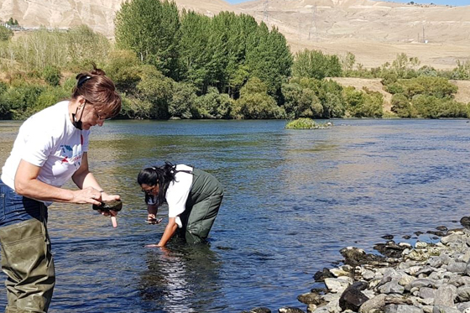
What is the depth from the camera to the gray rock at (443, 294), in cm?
773.0
